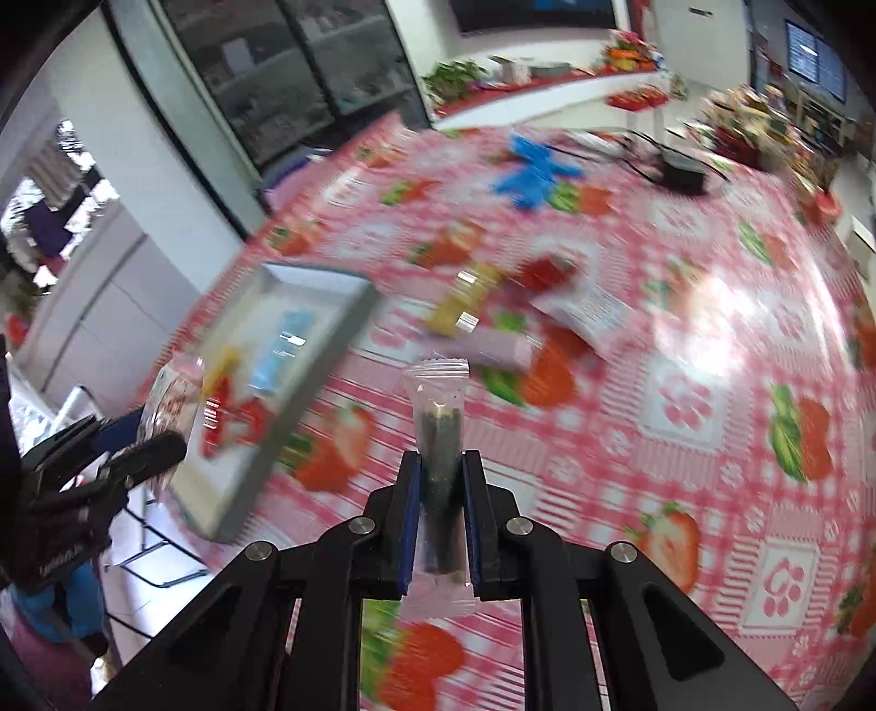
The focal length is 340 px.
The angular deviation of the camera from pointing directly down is 37 degrees.
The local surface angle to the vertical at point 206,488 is 89 degrees.
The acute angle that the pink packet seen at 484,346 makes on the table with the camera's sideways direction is 22 degrees.
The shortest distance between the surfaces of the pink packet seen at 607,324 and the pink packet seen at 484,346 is 2.6 cm.
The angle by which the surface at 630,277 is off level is 0 degrees.
